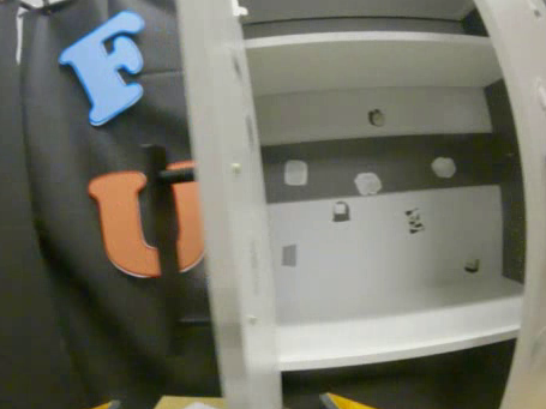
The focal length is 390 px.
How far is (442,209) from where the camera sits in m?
0.690

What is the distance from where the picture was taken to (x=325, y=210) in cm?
69.2

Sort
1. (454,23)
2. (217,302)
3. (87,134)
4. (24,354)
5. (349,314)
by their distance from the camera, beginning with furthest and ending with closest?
(87,134)
(24,354)
(454,23)
(349,314)
(217,302)

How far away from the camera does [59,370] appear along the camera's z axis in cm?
84.7

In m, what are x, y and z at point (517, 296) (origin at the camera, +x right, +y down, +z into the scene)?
(0.435, 0.168, 0.554)

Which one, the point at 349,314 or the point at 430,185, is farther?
the point at 430,185

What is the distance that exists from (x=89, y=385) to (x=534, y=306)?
113.9 centimetres

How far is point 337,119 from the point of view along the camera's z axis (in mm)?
689

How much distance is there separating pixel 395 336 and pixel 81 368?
928mm

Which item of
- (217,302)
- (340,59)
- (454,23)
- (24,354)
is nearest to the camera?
(217,302)

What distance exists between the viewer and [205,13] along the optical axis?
181mm

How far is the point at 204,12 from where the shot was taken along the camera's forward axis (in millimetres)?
179

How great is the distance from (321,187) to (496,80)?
430 millimetres

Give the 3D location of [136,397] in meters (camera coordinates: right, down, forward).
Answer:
(-0.387, 0.642, 0.937)

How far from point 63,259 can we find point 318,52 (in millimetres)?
873

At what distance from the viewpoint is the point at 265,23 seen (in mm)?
668

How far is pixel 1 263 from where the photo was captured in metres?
0.739

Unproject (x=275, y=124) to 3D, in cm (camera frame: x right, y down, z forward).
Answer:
(0.7, -16.7, 69.0)

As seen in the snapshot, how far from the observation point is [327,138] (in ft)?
2.261

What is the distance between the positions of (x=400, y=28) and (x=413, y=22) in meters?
0.039

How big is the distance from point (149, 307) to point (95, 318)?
169 mm

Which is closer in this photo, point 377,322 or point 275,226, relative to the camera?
point 377,322

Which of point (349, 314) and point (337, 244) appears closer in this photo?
point (349, 314)
